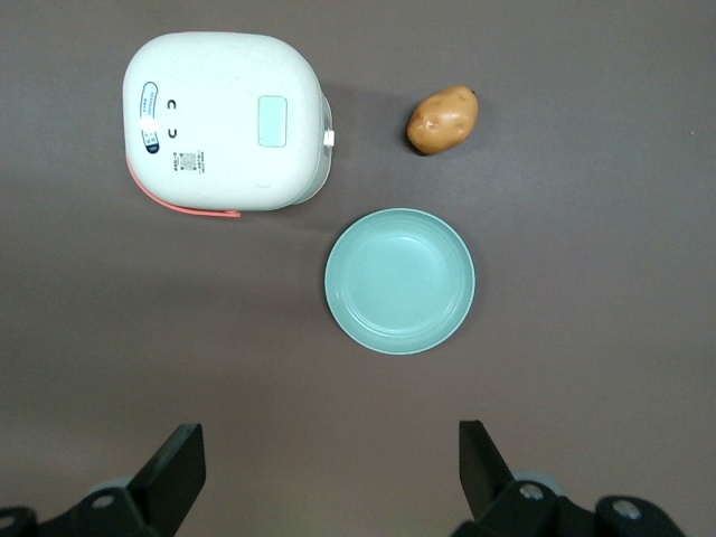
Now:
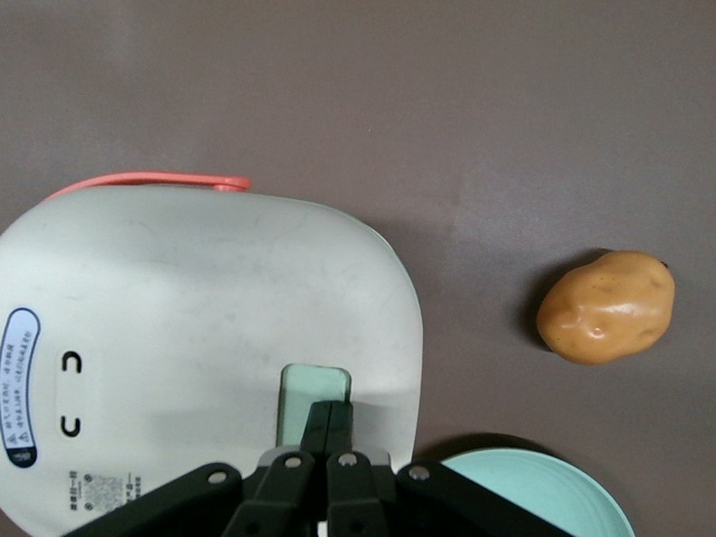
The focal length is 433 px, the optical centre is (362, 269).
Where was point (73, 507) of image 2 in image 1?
[175, 169]
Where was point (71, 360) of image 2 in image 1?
[171, 104]
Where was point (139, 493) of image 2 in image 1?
[203, 159]
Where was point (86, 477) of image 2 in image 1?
[180, 154]
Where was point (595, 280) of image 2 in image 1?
[432, 100]
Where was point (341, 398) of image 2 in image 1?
[284, 110]
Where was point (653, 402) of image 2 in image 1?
[481, 182]
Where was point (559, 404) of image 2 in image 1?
[428, 187]
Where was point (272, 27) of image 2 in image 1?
out of view
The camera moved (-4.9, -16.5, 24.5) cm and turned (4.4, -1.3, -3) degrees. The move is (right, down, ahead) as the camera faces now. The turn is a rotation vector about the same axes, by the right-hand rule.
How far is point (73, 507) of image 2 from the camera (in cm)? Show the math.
In image 1: (175, 169)
Lens distortion: small
Corrected for the turn = (175, 169) rotated by (-4.4, 1.3, 3) degrees = (194, 195)
Shift in y = 195 − 507 = -312 px
Pixels from centre = 195 − 269 = -74 px
Depth = (focal length × move down − pixels from centre × move ahead) ÷ shift = (433 × (-16.5) − (-74) × 24.5) ÷ (-312) = (-7144.5 − (-1813)) ÷ (-312) = -5331.5 ÷ (-312) = 17.1 cm
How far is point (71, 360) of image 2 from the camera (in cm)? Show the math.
In image 1: (171, 104)
Lens distortion: small
Corrected for the turn = (171, 104) rotated by (-4.4, 1.3, 3) degrees = (195, 133)
Shift in y = 133 − 360 = -227 px
Pixels from centre = 133 − 269 = -136 px
Depth = (focal length × move down − pixels from centre × move ahead) ÷ shift = (433 × (-16.5) − (-136) × 24.5) ÷ (-227) = (-7144.5 − (-3332)) ÷ (-227) = -3812.5 ÷ (-227) = 16.8 cm
